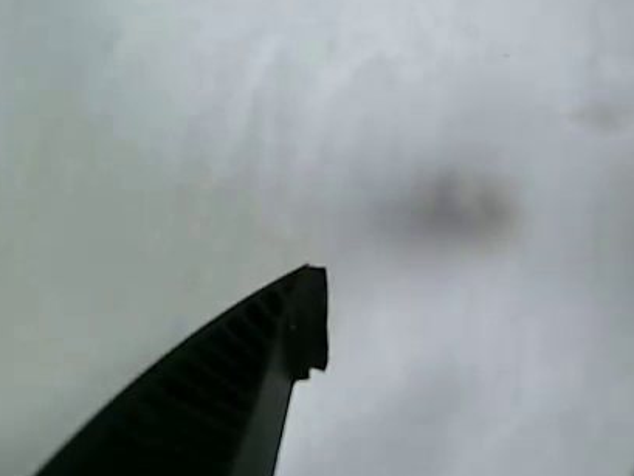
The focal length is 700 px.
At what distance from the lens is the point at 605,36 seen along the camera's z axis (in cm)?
16.3

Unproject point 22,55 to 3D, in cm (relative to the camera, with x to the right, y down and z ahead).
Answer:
(-7.6, -4.7, 18.4)

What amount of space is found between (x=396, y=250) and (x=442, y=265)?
0.038ft

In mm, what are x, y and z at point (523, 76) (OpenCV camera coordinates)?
(50, -39, 165)

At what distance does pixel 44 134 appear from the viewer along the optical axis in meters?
0.181

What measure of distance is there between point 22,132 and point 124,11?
0.040 metres

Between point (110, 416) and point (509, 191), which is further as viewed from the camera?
point (509, 191)

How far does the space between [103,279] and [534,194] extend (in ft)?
0.349

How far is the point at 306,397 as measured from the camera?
0.549 feet

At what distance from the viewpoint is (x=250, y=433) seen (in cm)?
9.4

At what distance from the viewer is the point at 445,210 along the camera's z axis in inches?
6.52

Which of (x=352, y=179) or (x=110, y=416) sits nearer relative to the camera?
(x=110, y=416)

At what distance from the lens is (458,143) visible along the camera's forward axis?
0.166 meters

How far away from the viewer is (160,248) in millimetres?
175

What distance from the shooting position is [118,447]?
91mm

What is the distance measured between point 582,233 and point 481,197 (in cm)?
2.5

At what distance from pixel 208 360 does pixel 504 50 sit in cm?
10.7

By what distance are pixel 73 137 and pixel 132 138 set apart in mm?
15

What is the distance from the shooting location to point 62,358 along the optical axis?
17.6cm

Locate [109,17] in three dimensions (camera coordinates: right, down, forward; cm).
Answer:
(-5.3, -5.7, 18.1)
